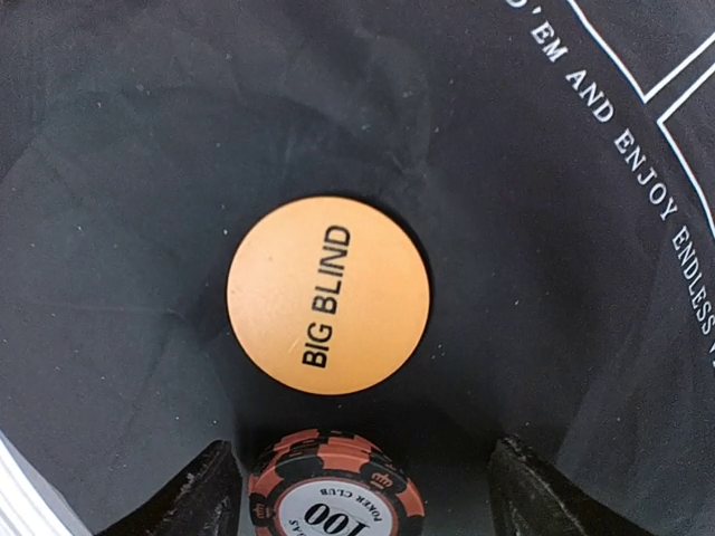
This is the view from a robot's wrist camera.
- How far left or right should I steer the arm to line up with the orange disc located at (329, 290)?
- left 0.8 cm
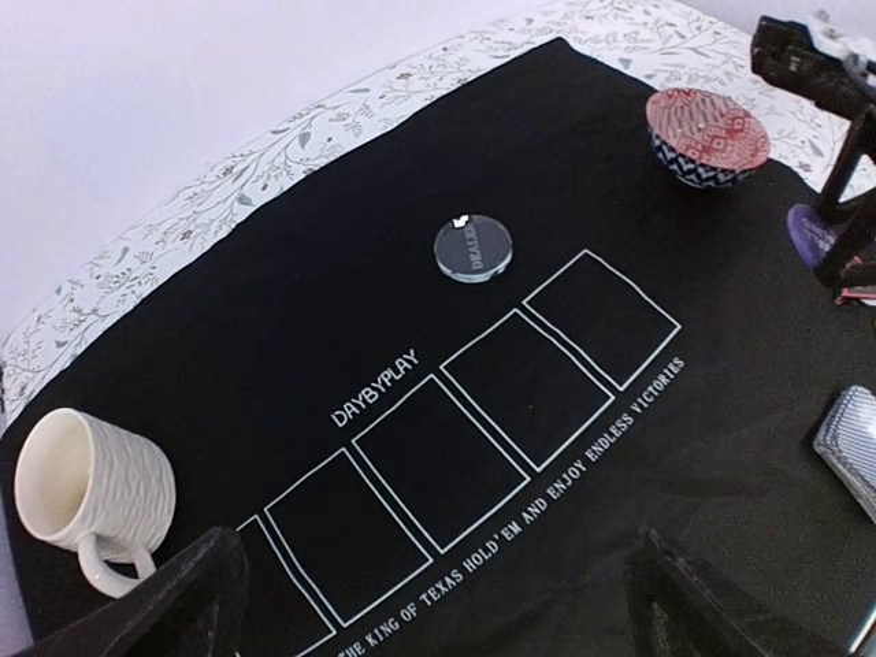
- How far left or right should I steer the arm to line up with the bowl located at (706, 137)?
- right 26.1 cm
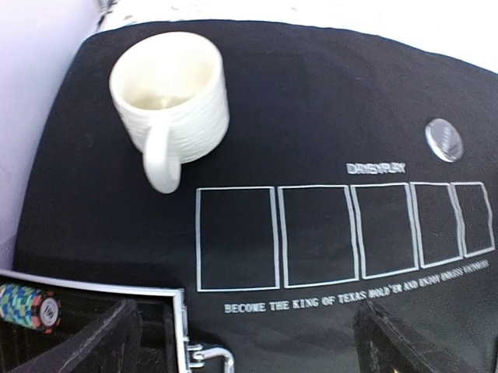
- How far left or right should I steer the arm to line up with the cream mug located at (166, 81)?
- left 8.0 cm
